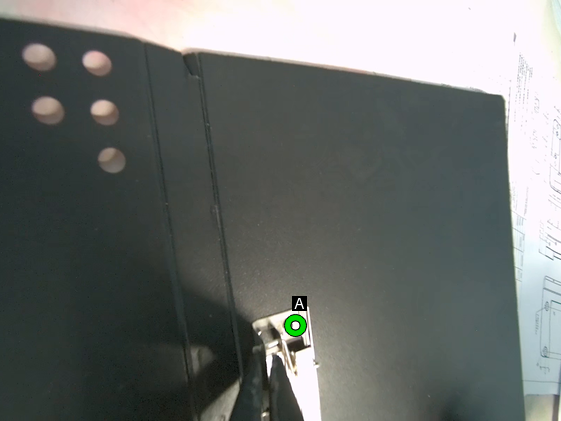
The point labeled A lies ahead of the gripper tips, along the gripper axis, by 0.017m.
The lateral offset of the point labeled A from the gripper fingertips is 0.016m right.
